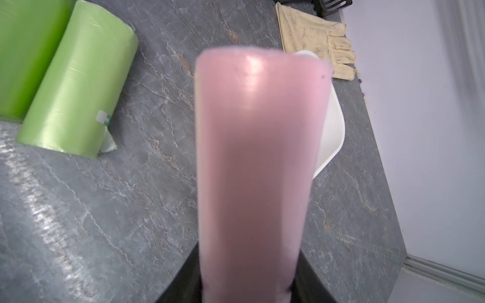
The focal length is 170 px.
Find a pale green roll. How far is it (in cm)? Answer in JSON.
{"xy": [71, 109], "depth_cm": 13.6}
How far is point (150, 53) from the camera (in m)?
0.210
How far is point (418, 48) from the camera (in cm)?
38.2
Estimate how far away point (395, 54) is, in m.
0.413
